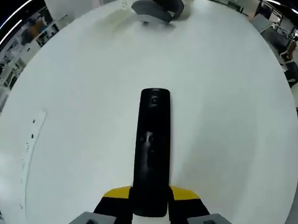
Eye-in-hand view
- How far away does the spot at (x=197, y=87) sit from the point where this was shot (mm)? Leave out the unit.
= 164
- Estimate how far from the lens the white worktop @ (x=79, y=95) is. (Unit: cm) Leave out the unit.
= 17.5
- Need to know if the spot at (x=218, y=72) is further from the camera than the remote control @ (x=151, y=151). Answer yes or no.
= yes
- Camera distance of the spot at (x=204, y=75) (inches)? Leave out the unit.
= 6.8
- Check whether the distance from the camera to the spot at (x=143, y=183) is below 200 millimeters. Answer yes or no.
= yes
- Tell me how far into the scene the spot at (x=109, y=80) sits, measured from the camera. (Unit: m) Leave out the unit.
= 0.180
